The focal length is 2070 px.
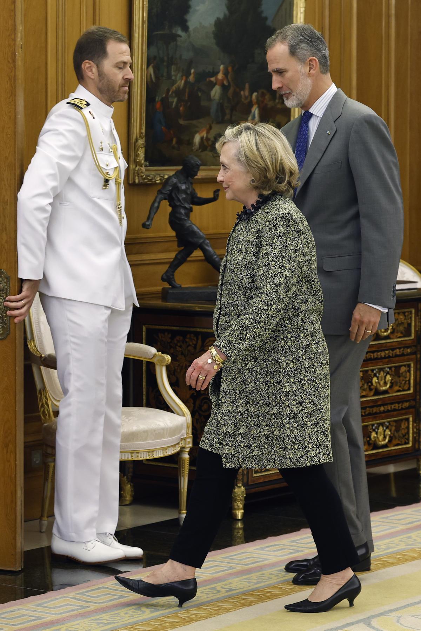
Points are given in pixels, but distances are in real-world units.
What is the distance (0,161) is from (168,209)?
3774 millimetres

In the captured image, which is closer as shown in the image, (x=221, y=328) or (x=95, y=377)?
(x=221, y=328)

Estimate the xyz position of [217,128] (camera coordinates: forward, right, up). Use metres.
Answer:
(11.75, 0.04, 1.06)

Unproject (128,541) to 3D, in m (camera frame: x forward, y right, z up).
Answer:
(8.95, -0.35, -0.98)

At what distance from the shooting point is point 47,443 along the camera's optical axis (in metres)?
9.10

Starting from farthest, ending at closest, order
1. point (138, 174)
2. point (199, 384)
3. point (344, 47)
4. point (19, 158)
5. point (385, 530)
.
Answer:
point (344, 47) → point (138, 174) → point (385, 530) → point (19, 158) → point (199, 384)

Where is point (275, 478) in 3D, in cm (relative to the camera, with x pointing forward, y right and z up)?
(1015, 32, -80)

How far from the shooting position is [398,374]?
1131cm

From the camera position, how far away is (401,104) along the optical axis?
14.3 m

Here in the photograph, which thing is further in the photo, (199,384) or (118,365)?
(118,365)

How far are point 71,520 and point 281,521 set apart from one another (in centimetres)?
176

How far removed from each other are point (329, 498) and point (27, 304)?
5.70ft

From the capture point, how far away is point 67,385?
8.06 m

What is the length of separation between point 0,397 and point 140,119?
3350 millimetres

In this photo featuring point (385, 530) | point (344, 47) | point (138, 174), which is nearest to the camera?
point (385, 530)

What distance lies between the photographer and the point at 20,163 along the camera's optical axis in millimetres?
7750

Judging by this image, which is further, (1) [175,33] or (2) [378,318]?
(1) [175,33]

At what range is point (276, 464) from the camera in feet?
21.3

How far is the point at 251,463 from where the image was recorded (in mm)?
6516

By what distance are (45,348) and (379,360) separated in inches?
93.3

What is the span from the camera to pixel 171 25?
10969 mm

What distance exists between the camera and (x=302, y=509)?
6.57 m

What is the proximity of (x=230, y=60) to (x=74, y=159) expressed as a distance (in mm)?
3996
